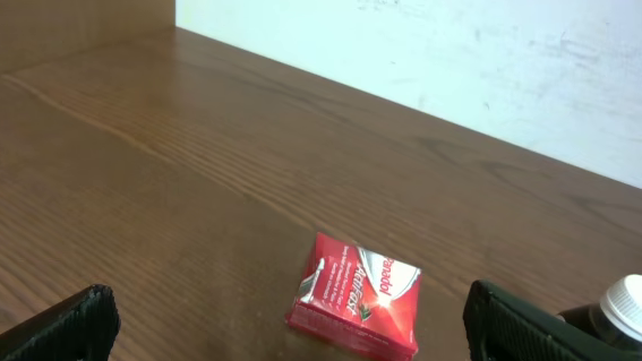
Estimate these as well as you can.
[INFO] lateral correction for the white cap: right
[INFO] lateral correction for the red box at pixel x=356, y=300: right
[INFO] Wrist-cam up/down from the gripper's centerline toward the white cap: down
